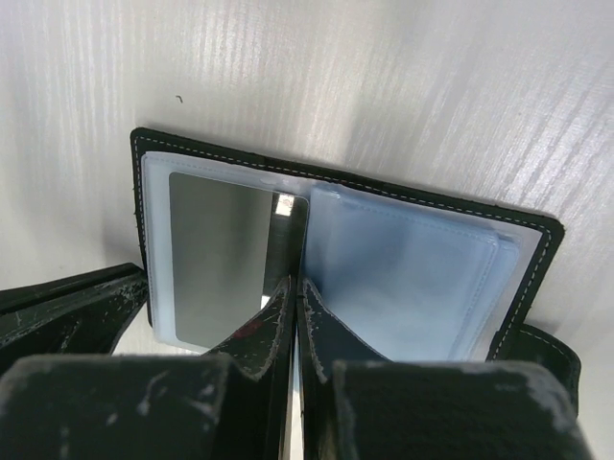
How far away does point (413, 135) sit from the point where this was shot?

12.0 centimeters.

Range to point (506, 170)?

11.6 centimeters.

Could you estimate how far point (473, 232) is from the camera?

12.2 centimeters.

Which sits closer to the camera, point (161, 267) or point (427, 105), in this frame?

Point (427, 105).

